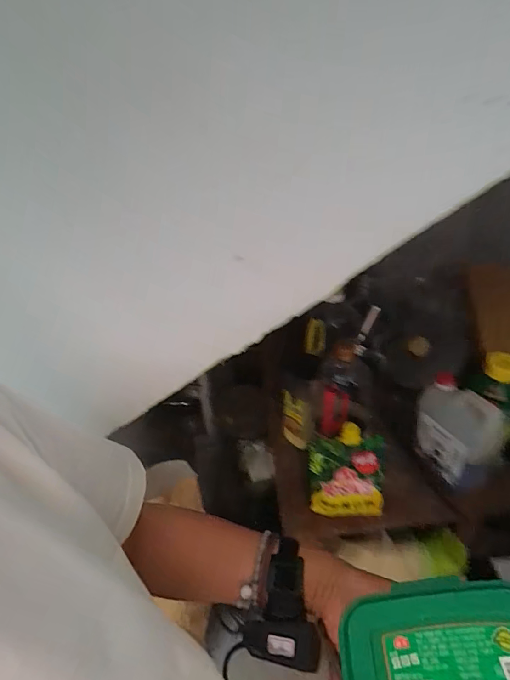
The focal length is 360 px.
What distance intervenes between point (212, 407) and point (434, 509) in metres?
0.924

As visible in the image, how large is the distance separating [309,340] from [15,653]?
0.684m

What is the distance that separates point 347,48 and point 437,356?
3.416ft

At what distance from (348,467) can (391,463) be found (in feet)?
0.758

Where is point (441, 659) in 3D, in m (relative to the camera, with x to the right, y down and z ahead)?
(0.119, 0.204, 0.229)

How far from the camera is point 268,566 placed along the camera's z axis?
14.24 inches

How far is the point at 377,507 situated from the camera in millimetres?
627

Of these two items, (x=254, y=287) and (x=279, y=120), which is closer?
(x=279, y=120)

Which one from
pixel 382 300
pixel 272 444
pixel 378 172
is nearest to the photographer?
pixel 378 172

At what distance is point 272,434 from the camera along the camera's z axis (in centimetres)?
113.2

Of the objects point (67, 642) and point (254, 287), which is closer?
point (67, 642)

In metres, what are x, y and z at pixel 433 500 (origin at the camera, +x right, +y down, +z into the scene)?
(0.350, 0.314, 0.702)

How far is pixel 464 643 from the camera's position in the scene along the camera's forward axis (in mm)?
231

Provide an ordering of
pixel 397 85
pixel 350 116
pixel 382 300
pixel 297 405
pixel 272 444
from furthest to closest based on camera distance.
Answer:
pixel 272 444, pixel 382 300, pixel 297 405, pixel 350 116, pixel 397 85

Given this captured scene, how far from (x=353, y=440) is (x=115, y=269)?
0.431 meters

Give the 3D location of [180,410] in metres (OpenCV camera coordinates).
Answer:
(-0.312, 0.297, 1.507)

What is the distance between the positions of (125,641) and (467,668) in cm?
20.9

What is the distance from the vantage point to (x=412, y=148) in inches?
10.18

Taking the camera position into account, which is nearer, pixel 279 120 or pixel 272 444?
pixel 279 120

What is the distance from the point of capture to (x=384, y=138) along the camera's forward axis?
245mm

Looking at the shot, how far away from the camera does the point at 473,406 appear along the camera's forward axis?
0.596m

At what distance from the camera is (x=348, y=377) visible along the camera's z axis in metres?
0.692

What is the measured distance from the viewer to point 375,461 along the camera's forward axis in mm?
596
